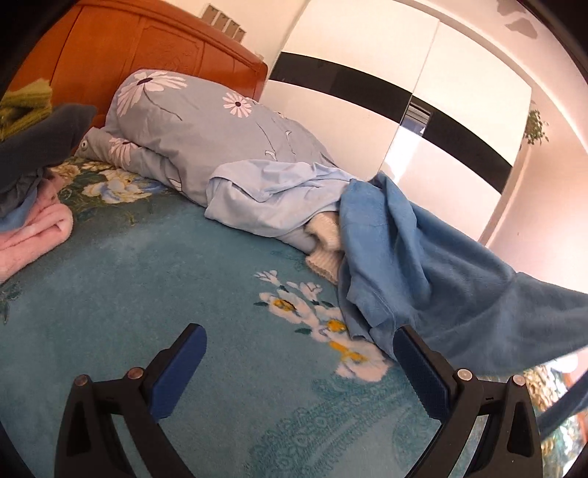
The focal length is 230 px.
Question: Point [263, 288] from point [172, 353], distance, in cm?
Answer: Approximately 18.3 cm.

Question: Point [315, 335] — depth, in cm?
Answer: Approximately 22.4 cm.

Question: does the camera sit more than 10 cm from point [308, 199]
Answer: Yes.

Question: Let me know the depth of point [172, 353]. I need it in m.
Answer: Approximately 0.075 m.

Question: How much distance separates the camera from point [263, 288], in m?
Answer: Approximately 0.258 m.

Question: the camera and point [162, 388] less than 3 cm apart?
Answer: No.

